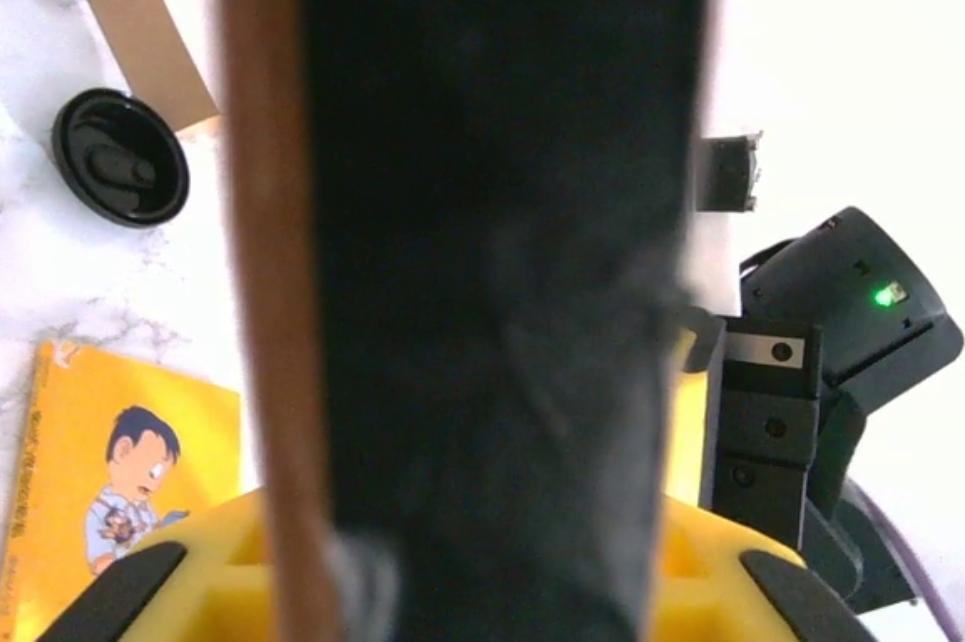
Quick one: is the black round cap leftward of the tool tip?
Yes
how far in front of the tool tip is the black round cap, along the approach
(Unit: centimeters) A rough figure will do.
~33cm
